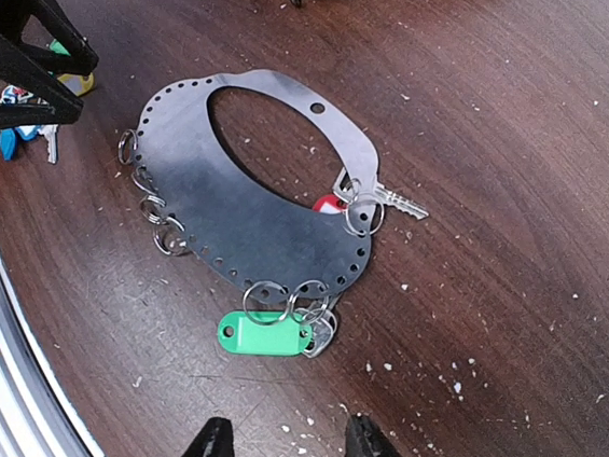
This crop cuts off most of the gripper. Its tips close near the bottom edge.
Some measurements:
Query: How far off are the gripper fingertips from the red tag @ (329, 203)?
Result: Roughly 12.8 centimetres
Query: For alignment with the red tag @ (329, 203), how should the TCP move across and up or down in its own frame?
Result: 2.3 centimetres right; 2.7 centimetres up
